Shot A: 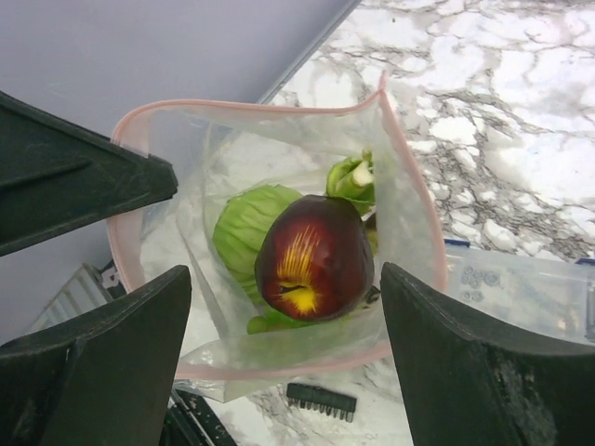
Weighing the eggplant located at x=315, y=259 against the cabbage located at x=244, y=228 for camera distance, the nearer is the eggplant.
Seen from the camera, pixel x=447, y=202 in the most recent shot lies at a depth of 427 mm.
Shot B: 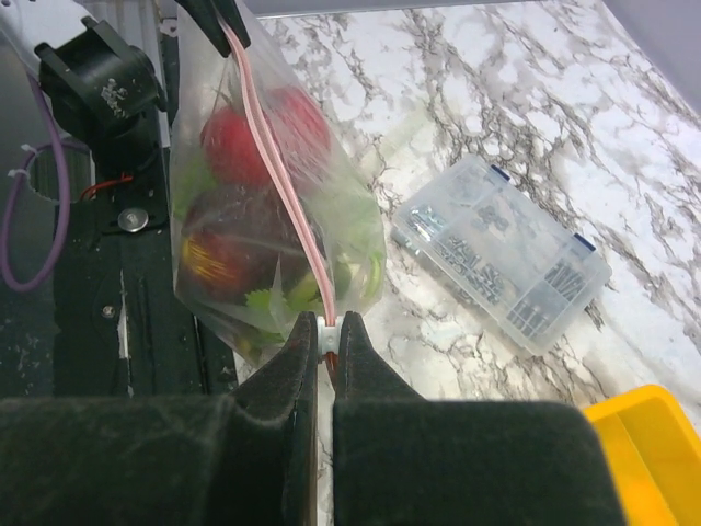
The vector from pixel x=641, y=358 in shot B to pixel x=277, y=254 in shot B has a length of 435 mm.
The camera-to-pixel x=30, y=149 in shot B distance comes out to 472 mm.
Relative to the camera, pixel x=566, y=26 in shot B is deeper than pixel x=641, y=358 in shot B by 252 mm.
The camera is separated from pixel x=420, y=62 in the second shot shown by 619 mm.
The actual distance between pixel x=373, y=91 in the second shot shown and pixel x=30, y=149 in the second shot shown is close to 415 mm.
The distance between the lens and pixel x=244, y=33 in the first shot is 540 mm.
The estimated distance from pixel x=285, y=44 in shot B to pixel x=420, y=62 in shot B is 196 mm.
